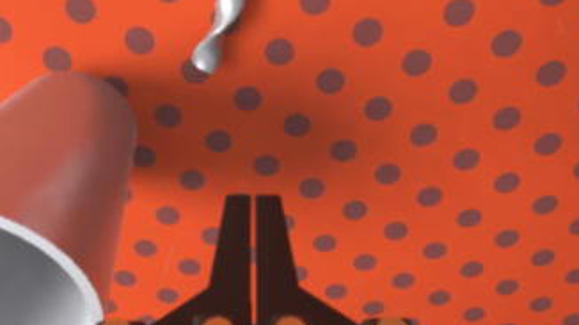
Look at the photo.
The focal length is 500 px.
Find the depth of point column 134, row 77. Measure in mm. 177 mm
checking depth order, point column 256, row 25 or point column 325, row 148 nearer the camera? Point column 256, row 25
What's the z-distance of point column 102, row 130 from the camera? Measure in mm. 153 mm
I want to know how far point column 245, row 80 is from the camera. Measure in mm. 181 mm
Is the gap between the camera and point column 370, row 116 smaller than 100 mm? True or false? False
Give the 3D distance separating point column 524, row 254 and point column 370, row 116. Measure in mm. 106 mm
